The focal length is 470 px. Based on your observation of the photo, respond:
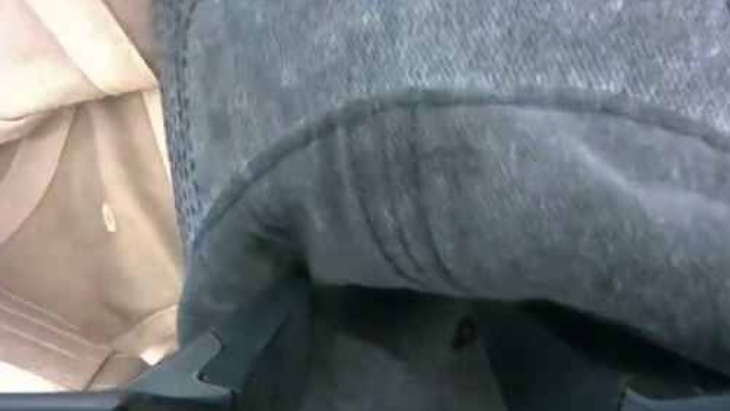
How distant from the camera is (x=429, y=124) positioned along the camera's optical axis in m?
0.072

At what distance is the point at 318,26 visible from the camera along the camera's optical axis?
3.15 inches

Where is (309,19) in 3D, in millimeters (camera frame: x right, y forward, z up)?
(-9, 81, 32)

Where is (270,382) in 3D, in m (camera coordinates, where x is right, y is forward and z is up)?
(-0.014, 0.072, -0.027)

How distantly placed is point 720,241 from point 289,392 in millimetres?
69

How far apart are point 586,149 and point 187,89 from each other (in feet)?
0.253

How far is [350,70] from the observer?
0.076 metres

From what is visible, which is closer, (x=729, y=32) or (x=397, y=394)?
(x=729, y=32)

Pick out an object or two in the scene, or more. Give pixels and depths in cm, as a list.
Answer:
- dark grey hat [477, 83]: 7.0 cm

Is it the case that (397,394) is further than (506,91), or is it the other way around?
(397,394)

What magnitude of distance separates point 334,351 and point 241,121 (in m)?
0.052

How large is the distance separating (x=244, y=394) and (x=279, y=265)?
3.3cm

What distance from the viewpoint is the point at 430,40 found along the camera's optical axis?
7.3 centimetres

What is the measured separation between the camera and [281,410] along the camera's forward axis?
79 millimetres

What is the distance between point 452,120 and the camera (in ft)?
0.232

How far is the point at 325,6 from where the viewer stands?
0.080 meters

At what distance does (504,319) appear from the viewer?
0.296ft
